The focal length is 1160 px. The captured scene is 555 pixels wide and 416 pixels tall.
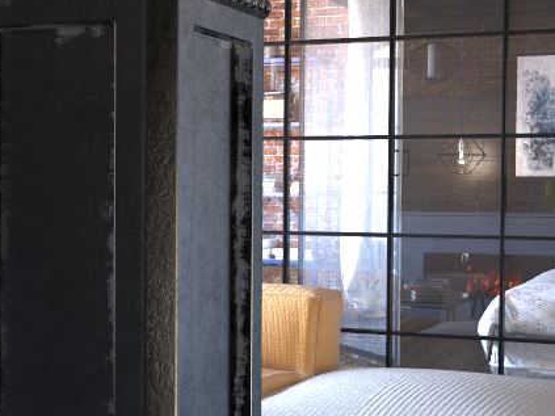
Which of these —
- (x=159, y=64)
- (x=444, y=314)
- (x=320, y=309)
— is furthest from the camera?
(x=444, y=314)

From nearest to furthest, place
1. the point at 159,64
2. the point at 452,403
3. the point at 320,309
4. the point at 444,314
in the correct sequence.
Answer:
the point at 159,64, the point at 452,403, the point at 320,309, the point at 444,314

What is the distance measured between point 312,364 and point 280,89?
1.18 metres

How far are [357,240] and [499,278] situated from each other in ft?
1.85

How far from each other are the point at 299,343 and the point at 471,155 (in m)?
0.99

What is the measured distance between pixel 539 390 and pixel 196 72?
3.12 meters

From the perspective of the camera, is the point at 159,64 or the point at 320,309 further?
the point at 320,309

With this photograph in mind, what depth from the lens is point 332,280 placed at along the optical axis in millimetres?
4545

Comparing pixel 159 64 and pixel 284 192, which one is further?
pixel 284 192

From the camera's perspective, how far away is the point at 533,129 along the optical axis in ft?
14.0

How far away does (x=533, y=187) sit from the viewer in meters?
4.26

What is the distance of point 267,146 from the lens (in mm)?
4641

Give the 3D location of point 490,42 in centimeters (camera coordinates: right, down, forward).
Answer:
(78, -61, 431)

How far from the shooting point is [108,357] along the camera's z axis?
658 millimetres

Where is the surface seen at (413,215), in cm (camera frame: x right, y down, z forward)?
(52, 3, 442)

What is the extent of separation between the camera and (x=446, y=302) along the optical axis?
438 cm

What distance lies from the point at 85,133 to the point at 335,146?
3.89 meters

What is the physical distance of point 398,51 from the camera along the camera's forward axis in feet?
14.6

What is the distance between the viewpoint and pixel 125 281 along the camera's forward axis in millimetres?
642

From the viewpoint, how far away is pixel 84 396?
663 millimetres

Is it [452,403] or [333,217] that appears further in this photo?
[333,217]

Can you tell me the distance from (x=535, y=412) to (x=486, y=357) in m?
1.04

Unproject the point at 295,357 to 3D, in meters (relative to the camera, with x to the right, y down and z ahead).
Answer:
(0.06, 0.52, 4.00)
